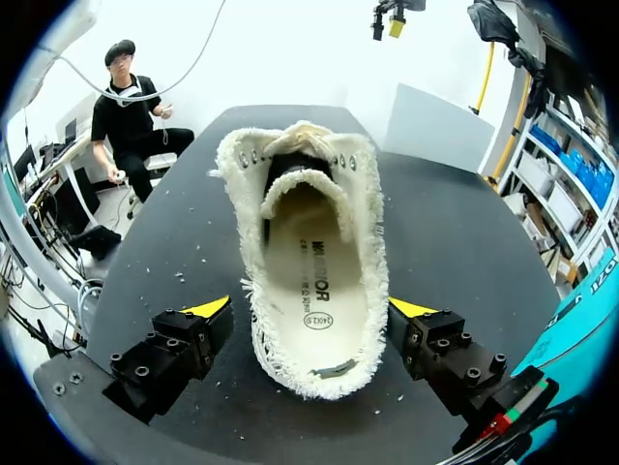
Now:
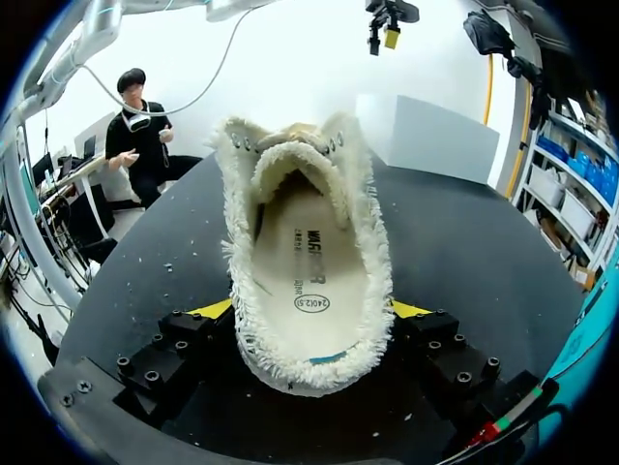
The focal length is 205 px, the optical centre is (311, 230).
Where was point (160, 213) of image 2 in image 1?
[158, 212]
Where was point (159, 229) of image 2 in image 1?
[160, 232]
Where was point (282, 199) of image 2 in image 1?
[287, 208]
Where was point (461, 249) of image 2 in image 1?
[451, 248]
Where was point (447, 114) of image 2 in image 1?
[446, 105]
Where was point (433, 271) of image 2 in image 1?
[424, 272]
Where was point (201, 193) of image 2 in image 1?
[198, 186]
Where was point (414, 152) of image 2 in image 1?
[410, 139]
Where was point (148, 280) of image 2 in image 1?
[161, 292]
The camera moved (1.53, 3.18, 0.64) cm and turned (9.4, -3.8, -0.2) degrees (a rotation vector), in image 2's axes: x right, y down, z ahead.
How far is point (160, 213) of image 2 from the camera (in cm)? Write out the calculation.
Same point in image 1: (158, 212)
Lens distortion: too large to triangulate
Estimated depth ≈ 20.1 cm
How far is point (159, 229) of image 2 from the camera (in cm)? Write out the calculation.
Same point in image 1: (160, 232)
Lens distortion: too large to triangulate
Estimated depth ≈ 17.6 cm
